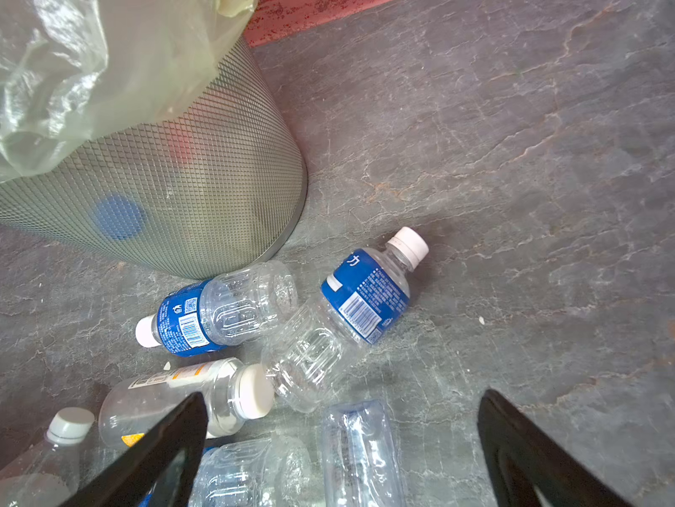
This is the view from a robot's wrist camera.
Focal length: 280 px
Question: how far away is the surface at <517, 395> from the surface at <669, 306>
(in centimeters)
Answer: 12.5 centimeters

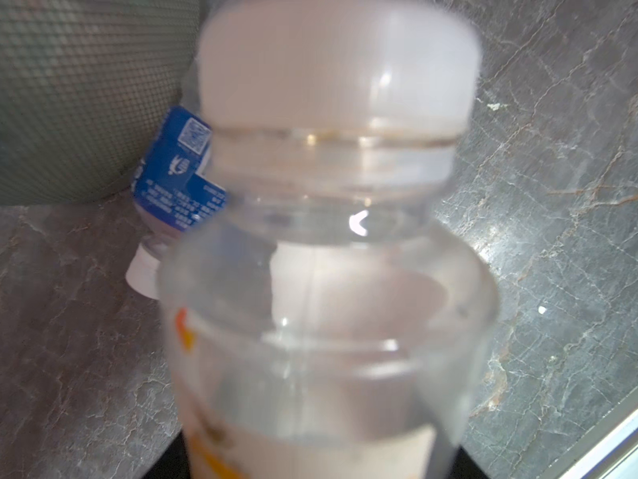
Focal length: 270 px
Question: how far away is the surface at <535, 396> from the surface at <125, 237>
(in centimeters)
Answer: 29.6 centimeters

